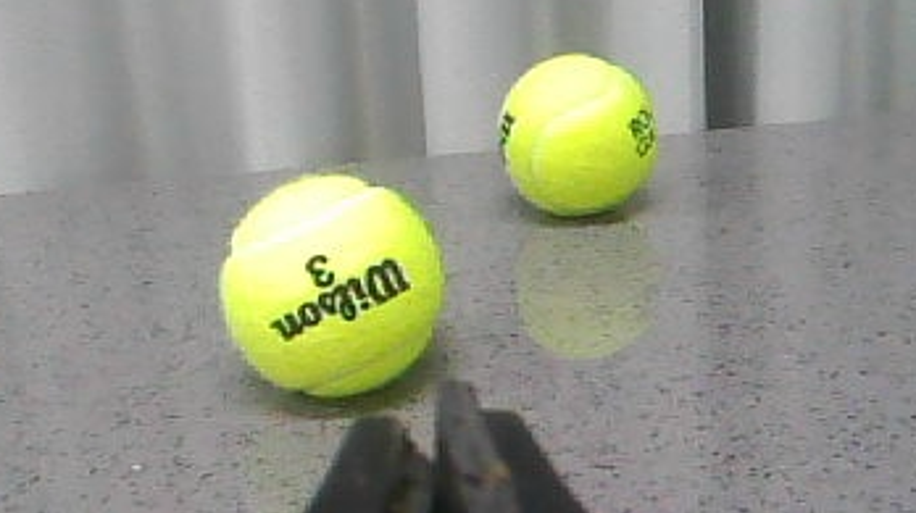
### I want to know how far the tennis ball near (335, 269) is from the camera.
36.3 cm

### Would the tennis ball near (335, 269) go between two walls 10 cm apart? (Y/N)
Y

